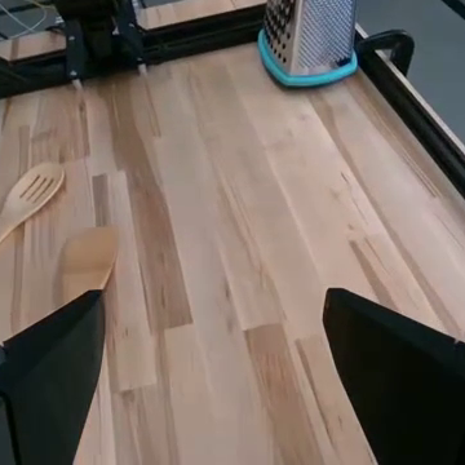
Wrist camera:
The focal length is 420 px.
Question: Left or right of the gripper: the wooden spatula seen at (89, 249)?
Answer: left

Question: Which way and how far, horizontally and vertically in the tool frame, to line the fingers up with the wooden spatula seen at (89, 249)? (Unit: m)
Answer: 0.117 to the left, 0.131 down

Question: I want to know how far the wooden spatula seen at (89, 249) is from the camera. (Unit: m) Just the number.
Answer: 0.479

